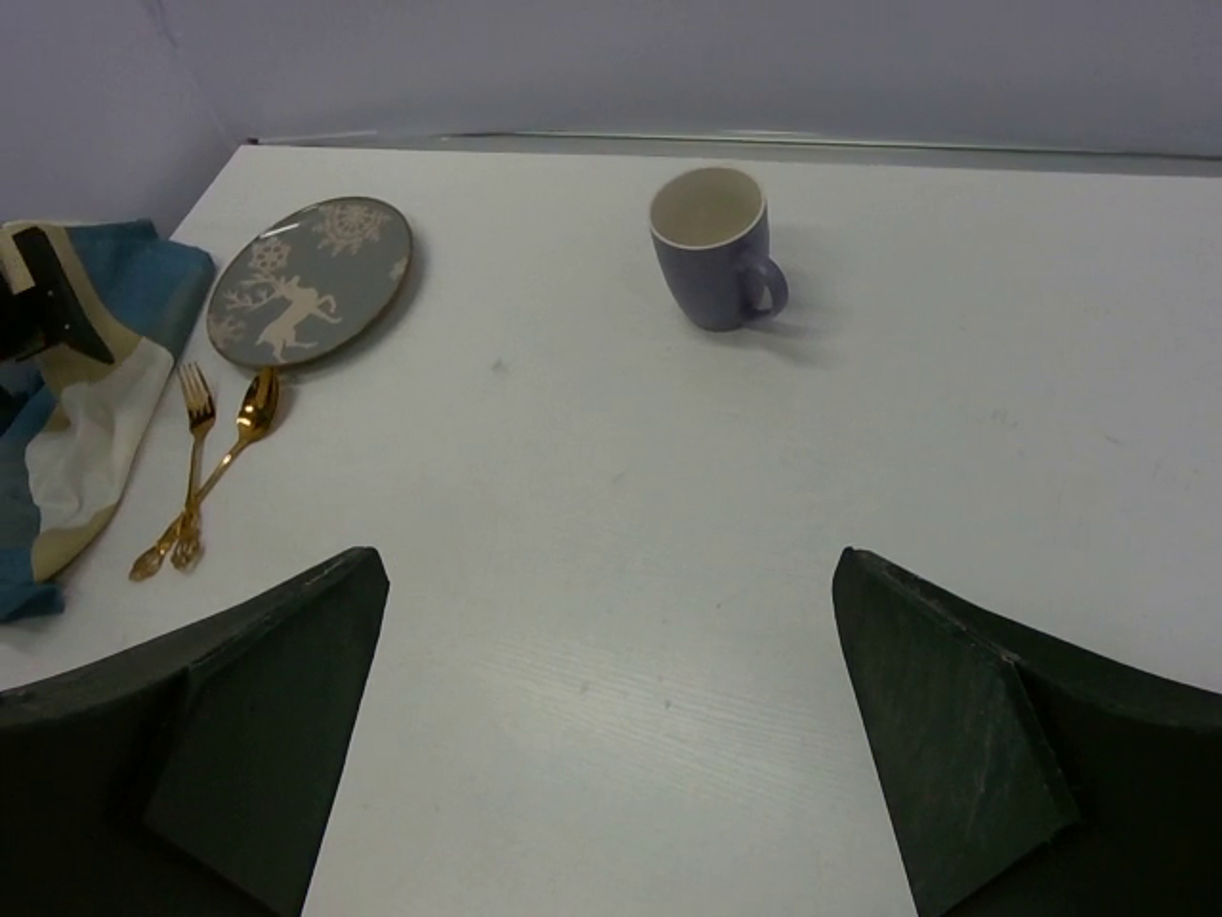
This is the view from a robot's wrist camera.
the mug longest dimension	0.115 meters.
closest between the mug and the gold spoon seen at 260,402	The mug.
the mug seen at 711,211 ↔ the gold fork seen at 197,396 distance	0.485 meters.
the mug span across	0.074 meters.
depth reading for the gold fork seen at 197,396	0.680 meters.
